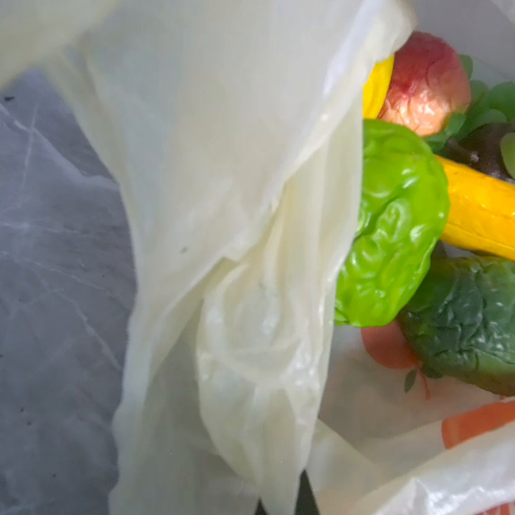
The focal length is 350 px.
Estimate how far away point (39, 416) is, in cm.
11.7
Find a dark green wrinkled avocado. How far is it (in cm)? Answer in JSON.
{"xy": [486, 316], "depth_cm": 12.9}
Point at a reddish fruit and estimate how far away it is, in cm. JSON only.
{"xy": [431, 88], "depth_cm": 15.2}
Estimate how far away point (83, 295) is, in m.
0.130
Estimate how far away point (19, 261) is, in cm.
12.6
